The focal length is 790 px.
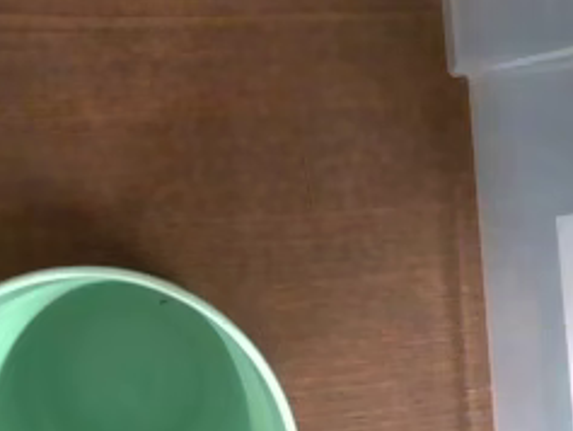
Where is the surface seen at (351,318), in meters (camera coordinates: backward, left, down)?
(-0.223, -0.018, 0.029)

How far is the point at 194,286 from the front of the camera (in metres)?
0.218

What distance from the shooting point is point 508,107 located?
0.742 ft

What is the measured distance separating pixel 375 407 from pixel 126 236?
0.086m

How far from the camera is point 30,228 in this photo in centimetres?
21.3

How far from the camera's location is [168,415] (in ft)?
0.707

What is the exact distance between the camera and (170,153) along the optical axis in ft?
0.711

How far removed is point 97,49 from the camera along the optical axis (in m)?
0.214

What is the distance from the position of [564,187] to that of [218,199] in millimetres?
98

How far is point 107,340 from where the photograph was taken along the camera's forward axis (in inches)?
8.40

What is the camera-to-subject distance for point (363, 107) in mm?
222

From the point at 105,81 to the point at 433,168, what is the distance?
94 millimetres

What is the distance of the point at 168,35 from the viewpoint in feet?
0.709

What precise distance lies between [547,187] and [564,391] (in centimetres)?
5.9

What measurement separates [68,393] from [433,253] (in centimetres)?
11.0

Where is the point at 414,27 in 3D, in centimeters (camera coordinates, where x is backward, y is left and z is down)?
(-22.3, -3.5, -5.2)

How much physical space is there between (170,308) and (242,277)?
0.022 meters

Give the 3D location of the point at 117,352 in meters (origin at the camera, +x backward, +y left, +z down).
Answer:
(-0.214, 0.047, 0.038)
